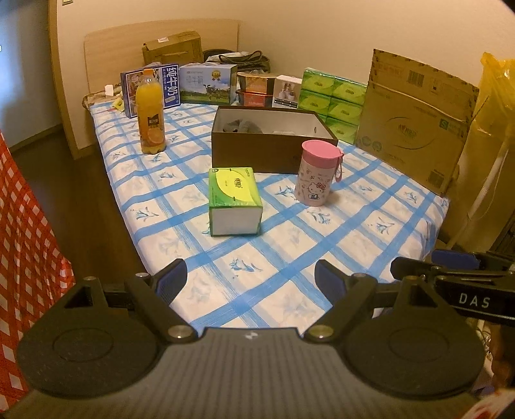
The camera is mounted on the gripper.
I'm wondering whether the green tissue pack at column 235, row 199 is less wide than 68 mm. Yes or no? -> no
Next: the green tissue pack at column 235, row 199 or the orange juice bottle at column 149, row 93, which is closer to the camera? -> green tissue pack
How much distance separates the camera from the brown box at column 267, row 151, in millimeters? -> 623
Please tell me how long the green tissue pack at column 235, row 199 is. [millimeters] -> 145
